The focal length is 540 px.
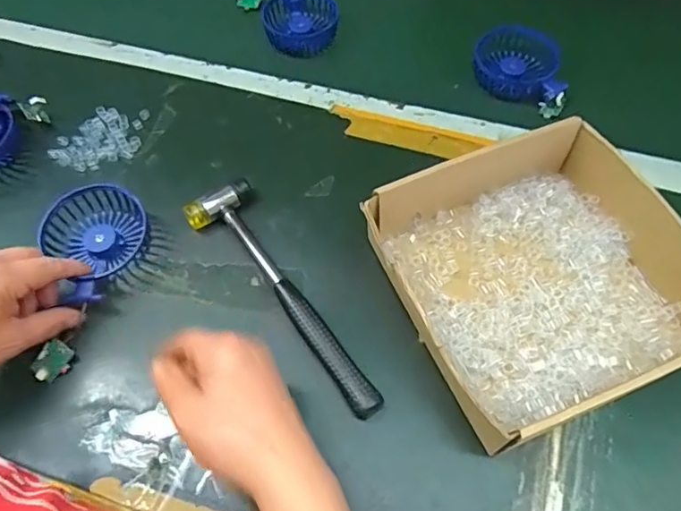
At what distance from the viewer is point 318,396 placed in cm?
41.8

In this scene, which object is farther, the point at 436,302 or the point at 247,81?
the point at 247,81

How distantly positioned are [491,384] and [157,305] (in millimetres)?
276

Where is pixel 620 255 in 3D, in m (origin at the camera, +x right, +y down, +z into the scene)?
(0.231, 0.000, 0.454)

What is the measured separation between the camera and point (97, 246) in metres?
0.456

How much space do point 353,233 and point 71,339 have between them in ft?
0.818

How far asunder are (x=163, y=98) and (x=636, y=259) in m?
0.469

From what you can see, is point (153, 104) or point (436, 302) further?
point (153, 104)

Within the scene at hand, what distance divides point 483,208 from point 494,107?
16.1 centimetres

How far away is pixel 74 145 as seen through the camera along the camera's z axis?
0.513 metres

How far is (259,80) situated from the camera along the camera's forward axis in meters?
0.570

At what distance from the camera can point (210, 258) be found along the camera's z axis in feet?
1.535

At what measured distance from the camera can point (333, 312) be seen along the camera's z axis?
17.89 inches

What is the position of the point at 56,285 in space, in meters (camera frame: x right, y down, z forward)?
(-0.225, 0.023, 0.420)

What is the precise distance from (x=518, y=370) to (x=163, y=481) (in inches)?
10.73

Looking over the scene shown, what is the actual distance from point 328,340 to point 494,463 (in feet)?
0.484

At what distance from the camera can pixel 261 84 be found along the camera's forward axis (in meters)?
0.565

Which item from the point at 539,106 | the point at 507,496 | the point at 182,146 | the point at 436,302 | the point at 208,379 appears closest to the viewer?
the point at 208,379

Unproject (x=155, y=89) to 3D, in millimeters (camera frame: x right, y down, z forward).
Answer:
(-194, -173, 552)

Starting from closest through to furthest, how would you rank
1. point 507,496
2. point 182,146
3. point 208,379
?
point 208,379, point 507,496, point 182,146

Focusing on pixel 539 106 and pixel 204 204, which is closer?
pixel 204 204

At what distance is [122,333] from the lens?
1.439 feet

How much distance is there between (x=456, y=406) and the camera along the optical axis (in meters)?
0.408
